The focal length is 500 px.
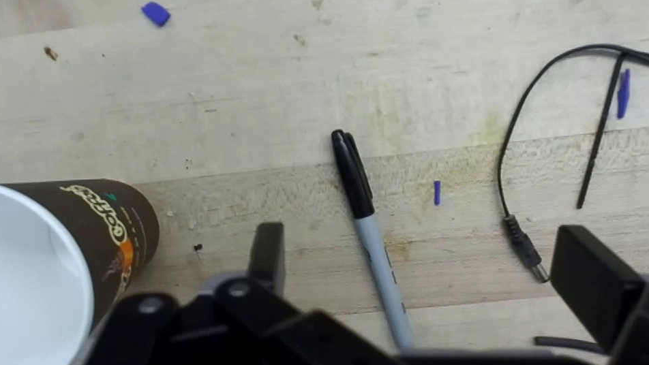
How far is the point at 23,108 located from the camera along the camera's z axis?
11.52 inches

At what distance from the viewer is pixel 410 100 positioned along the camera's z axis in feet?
0.916

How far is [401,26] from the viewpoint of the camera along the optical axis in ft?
0.899

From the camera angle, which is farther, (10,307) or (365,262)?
(365,262)

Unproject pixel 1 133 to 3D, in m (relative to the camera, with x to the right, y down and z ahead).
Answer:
(-0.189, -0.029, 0.295)

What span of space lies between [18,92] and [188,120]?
101 millimetres

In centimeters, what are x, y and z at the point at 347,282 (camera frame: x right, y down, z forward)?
(1.4, 6.0, 29.5)

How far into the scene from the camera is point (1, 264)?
242 mm

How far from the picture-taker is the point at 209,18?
0.280 meters

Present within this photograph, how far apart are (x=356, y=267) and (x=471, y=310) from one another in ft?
0.239

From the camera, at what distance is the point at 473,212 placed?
286 mm

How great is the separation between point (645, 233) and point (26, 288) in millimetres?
334

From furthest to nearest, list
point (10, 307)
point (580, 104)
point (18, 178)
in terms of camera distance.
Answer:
point (18, 178) > point (580, 104) > point (10, 307)

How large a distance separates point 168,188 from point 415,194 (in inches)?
5.66

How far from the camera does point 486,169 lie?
0.925 ft

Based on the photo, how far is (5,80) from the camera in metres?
0.291

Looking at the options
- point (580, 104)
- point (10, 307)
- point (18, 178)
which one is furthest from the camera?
point (18, 178)

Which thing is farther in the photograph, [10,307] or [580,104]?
[580,104]

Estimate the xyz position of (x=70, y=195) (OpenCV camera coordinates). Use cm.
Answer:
(-10.8, 0.6, 21.3)

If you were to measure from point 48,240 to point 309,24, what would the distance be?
188mm

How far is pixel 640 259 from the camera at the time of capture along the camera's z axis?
0.935ft

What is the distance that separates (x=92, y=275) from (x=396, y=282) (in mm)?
167
